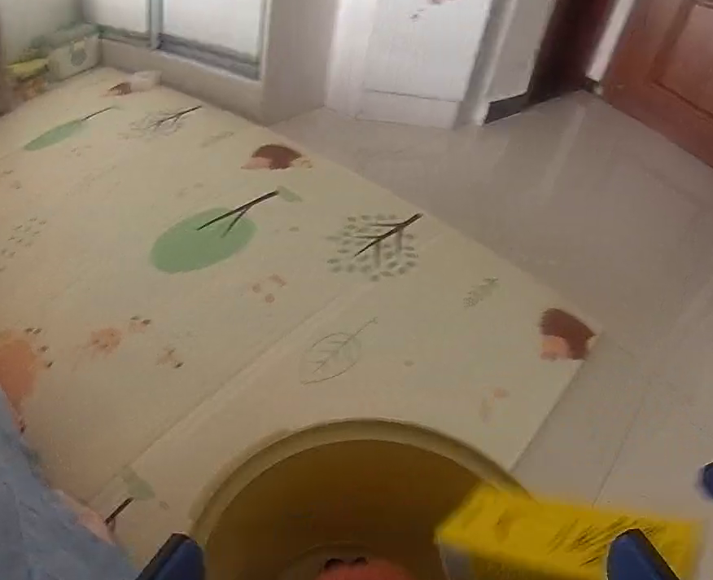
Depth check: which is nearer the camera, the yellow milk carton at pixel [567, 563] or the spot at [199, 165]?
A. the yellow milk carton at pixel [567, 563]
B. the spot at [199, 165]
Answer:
A.
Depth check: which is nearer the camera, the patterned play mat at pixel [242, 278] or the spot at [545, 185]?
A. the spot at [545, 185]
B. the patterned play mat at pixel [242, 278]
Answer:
B.
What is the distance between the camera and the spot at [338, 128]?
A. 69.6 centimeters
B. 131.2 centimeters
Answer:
B.
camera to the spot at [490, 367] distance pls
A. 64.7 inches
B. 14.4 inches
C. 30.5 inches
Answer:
C.
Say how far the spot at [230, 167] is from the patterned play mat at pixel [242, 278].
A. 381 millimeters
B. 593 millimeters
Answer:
A.
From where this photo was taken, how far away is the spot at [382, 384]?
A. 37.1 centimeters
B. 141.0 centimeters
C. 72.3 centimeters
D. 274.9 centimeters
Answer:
C.
